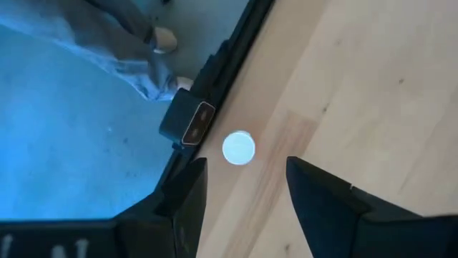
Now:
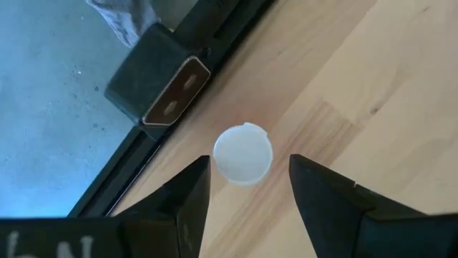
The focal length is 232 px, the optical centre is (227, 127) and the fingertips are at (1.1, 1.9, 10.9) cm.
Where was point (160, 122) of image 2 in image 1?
[191, 142]
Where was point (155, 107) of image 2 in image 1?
[187, 133]
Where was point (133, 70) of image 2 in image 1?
[172, 115]
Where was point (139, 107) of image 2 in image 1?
[179, 133]
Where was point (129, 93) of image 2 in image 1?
[173, 128]
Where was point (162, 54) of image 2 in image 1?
[186, 104]
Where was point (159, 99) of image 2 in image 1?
[189, 128]
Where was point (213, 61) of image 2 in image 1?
[215, 100]
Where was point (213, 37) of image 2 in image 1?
[212, 86]
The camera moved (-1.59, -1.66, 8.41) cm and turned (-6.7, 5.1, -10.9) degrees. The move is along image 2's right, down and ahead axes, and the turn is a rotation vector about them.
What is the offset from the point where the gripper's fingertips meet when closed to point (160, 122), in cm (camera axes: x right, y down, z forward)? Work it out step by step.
Match in image 1: (191, 142)
Lens distortion: small
With the camera's turn undone = (191, 142) rotated by (6.7, -5.1, 10.9) degrees = (170, 106)
Parallax in y = 106 - 122 = -16 px
Pixels from centre = 106 - 127 = -21 px
Depth = (focal length * move down - pixels from centre * move ahead) / parallax = (232 * (-1.66) - (-21) * 8.41) / (-16) = (-385.12 - (-176.61)) / (-16) = -208.51 / (-16) = 13.0 cm
Right of the camera = (x - centre x) * depth / focal length = (160 - 227) * 13.0 / 232 = -3.8 cm
Down from the camera = (y - centre y) * depth / focal length = (122 - 127) * 13.0 / 232 = -0.3 cm
Offset = (right, down, depth) - fingertips = (-3.8, -0.3, 13.0) - (1.1, 1.9, 10.9) = (-4.9, -2.2, 2.1) cm
Would the fingertips close on that exact spot? no
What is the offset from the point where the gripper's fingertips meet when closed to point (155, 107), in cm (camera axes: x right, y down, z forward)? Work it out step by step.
Match in image 1: (187, 133)
Lens distortion: small
With the camera's turn undone = (187, 133) rotated by (6.7, -5.1, 10.9) degrees = (167, 96)
Parallax in x = 167 - 155 = 12 px
Pixels from centre = 167 - 227 = -60 px
Depth = (focal length * move right - pixels from centre * move ahead) / parallax = (232 * (-1.59) - (-60) * 8.41) / 12 = (-368.88 - (-504.6)) / 12 = 135.72 / 12 = 11.3 cm
Right of the camera = (x - centre x) * depth / focal length = (155 - 227) * 11.3 / 232 = -3.5 cm
Down from the camera = (y - centre y) * depth / focal length = (107 - 127) * 11.3 / 232 = -1.0 cm
Offset = (right, down, depth) - fingertips = (-3.5, -1.0, 11.3) - (1.1, 1.9, 10.9) = (-4.6, -2.9, 0.4) cm
Would the fingertips close on that exact spot? no
